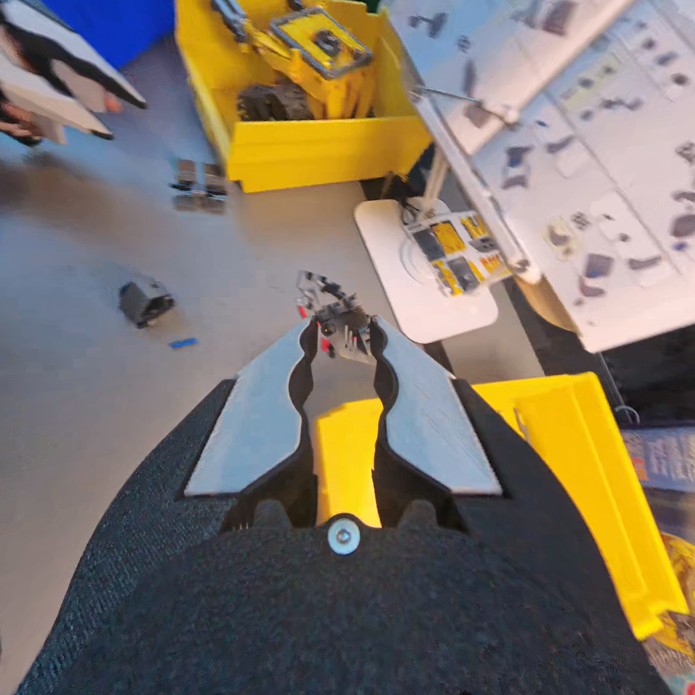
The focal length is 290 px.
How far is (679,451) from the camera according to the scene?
0.928 ft

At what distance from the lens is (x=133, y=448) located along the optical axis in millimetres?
271

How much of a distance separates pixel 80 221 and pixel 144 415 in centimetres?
23.0

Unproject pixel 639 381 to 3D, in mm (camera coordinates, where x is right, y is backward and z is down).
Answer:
(1425, -1421, 165)

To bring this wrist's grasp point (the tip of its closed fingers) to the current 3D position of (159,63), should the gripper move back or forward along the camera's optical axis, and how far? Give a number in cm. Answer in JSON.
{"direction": "forward", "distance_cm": 26.2}

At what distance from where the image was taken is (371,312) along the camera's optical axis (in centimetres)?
38.2

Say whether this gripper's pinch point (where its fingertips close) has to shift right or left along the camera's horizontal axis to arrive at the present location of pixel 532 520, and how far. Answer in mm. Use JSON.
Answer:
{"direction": "right", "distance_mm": 37}

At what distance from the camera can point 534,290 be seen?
25.7 centimetres

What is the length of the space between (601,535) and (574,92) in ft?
1.342

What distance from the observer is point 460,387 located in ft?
0.300

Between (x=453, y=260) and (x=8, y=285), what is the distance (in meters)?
0.513

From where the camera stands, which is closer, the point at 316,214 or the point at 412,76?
the point at 412,76

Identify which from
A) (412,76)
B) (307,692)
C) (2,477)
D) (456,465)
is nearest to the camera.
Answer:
(307,692)

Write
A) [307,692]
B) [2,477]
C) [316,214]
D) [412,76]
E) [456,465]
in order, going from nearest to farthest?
[307,692] < [456,465] < [2,477] < [412,76] < [316,214]

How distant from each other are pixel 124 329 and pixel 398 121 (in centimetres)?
39.7

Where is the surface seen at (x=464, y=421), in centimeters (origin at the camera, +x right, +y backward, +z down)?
(3.2, -7.9, 2.0)

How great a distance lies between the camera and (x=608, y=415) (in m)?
0.299

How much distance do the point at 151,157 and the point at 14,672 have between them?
1.635 feet

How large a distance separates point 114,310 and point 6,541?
207 mm

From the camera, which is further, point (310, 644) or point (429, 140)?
point (429, 140)

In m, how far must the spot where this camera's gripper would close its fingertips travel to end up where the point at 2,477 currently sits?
0.323

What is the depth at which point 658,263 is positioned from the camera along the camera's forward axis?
0.198 meters

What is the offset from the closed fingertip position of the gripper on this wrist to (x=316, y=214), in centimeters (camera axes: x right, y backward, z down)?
(-4.3, -25.5, -17.2)

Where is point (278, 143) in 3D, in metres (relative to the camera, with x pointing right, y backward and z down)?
(-0.077, -0.327, -0.229)

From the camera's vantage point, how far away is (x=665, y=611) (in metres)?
0.268

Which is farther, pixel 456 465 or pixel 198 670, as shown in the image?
pixel 456 465

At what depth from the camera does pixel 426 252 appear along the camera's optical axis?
1.385 ft
